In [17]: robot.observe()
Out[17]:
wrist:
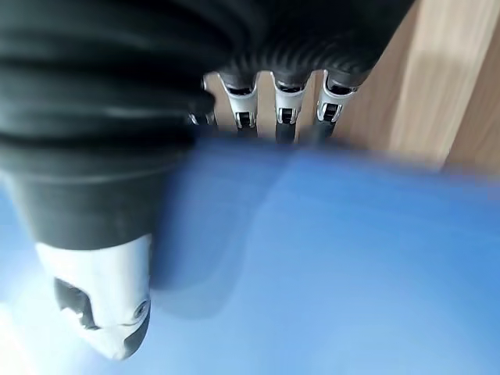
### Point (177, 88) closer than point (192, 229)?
yes

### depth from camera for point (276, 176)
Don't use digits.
seven centimetres

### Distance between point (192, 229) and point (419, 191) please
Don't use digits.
seven centimetres

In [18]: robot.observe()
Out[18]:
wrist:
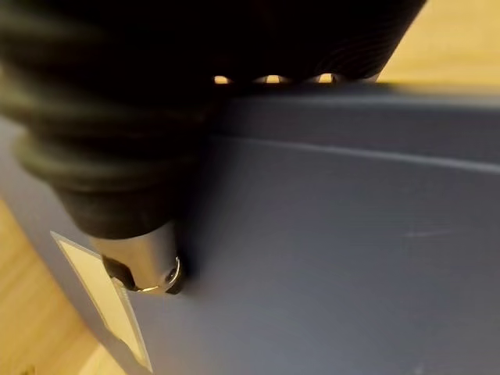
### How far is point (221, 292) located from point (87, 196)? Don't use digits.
eight centimetres

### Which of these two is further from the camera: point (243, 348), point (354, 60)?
point (243, 348)

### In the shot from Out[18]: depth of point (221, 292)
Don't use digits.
twelve centimetres

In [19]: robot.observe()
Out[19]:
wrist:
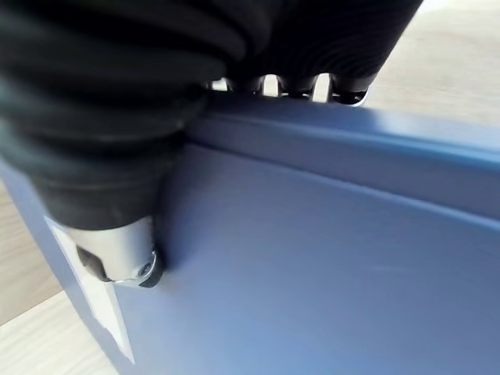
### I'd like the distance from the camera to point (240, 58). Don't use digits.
six centimetres

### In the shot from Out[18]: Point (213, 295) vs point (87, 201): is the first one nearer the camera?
no

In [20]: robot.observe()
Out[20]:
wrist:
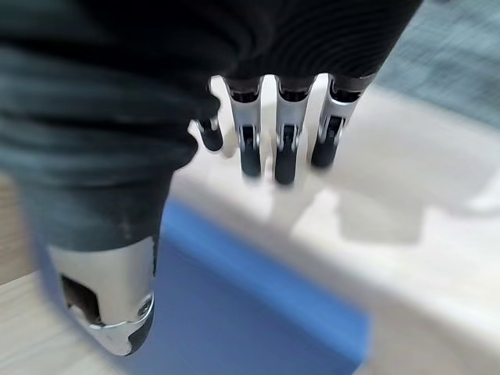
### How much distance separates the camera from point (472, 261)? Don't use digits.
fourteen centimetres

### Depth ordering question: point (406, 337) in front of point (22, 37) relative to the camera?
no

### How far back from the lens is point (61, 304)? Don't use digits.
thirty-one centimetres

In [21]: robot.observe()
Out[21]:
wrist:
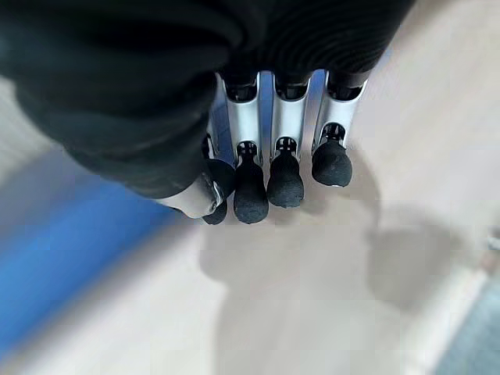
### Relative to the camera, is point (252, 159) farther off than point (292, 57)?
yes

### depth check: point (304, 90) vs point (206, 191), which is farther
point (304, 90)

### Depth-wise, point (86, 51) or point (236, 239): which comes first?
point (86, 51)

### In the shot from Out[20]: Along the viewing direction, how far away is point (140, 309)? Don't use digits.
eight centimetres

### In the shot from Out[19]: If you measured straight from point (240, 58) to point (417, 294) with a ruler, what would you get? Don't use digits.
seven centimetres

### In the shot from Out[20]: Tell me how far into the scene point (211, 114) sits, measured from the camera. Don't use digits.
seven centimetres

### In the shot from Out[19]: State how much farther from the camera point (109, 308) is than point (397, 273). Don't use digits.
nine centimetres

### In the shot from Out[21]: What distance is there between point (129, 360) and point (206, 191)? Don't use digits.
eleven centimetres

